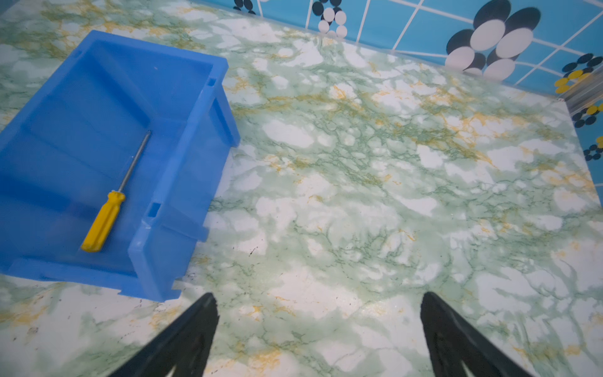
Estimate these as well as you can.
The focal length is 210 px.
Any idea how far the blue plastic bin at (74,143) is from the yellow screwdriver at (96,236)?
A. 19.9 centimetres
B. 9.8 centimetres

B

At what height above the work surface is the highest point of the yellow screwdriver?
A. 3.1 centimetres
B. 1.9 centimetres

B

